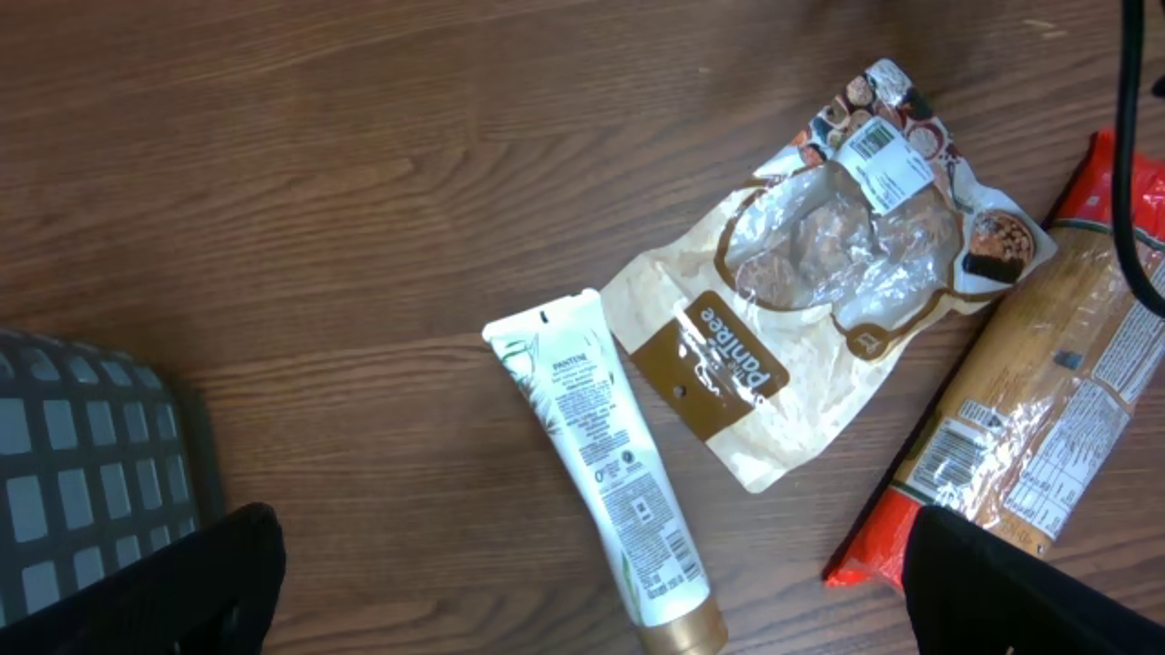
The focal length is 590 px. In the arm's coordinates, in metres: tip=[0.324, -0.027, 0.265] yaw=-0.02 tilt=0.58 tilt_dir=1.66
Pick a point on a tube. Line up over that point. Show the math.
Tube: at (552, 342)
Spot straight below the gripper: (615, 442)
Gap right in the image ≈ -0.037 m
Gap up in the image ≈ 0.056 m
Image right, in the arm's axes = (cos(yaw), sin(yaw)) = (cos(-0.02), sin(-0.02)) = (1.000, -0.020)
Image up, in the arm's axes = (-sin(yaw), cos(yaw)) = (0.020, 1.000)
Move = gap right × image right + gap up × image up = -0.037 × (1.000, -0.020) + 0.056 × (0.020, 1.000) = (-0.036, 0.057) m
Target = tip + move = (0.324, -0.027) + (-0.036, 0.057) = (0.288, 0.030) m
Length of the move = √((-0.036)² + 0.057²) = 0.067 m
Lined up already (within 0.02 m)? 0.067 ≥ 0.02, so no
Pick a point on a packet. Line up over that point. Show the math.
Packet: at (767, 315)
Spot straight below the gripper: (615, 442)
Gap right in the image ≈ 0.086 m
Gap up in the image ≈ 0.072 m
Image right, in the arm's axes = (cos(yaw), sin(yaw)) = (cos(-0.02), sin(-0.02)) = (1.000, -0.020)
Image up, in the arm's axes = (-sin(yaw), cos(yaw)) = (0.020, 1.000)
Move = gap right × image right + gap up × image up = 0.086 × (1.000, -0.020) + 0.072 × (0.020, 1.000) = (0.087, 0.070) m
Target = tip + move = (0.324, -0.027) + (0.087, 0.070) = (0.411, 0.043) m
Length of the move = √(0.087² + 0.070²) = 0.112 m
Lined up already (within 0.02 m)? 0.112 ≥ 0.02, so no
